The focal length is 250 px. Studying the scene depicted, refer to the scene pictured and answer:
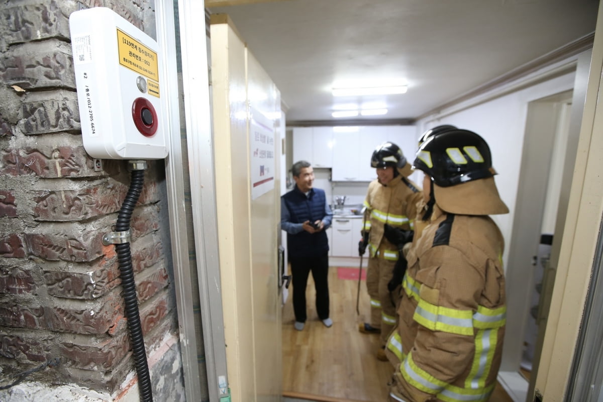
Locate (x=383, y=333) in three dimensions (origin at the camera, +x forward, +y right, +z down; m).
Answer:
(2.15, 0.70, 1.14)

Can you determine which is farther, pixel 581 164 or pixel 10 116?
pixel 581 164

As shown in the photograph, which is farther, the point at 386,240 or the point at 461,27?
the point at 386,240

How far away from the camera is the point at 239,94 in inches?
25.3

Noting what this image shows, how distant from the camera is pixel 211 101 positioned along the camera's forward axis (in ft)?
1.94

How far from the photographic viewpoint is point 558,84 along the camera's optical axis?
4.73 feet

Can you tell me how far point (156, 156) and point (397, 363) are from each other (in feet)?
4.43

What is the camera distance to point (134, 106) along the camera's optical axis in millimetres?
446

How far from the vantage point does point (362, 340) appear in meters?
2.30

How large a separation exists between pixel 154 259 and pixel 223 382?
0.38 meters

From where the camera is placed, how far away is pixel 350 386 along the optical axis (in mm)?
1823

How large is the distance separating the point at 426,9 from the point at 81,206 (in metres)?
1.28

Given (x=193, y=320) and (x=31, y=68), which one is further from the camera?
(x=193, y=320)

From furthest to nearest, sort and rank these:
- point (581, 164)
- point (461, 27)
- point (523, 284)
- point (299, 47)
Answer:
point (523, 284) > point (299, 47) > point (461, 27) > point (581, 164)

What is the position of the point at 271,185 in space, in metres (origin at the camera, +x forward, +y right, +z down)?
(1.08, -0.13, -0.07)

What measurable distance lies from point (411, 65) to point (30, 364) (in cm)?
205

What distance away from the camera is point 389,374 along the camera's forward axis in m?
1.91

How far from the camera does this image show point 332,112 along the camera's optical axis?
3330mm

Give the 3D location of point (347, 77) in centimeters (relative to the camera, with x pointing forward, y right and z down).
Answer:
(185, 34, -91)

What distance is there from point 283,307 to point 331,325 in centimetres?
60

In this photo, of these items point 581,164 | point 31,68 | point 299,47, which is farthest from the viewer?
point 299,47

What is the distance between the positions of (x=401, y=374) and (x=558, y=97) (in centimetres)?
187

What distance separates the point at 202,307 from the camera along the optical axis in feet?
2.00
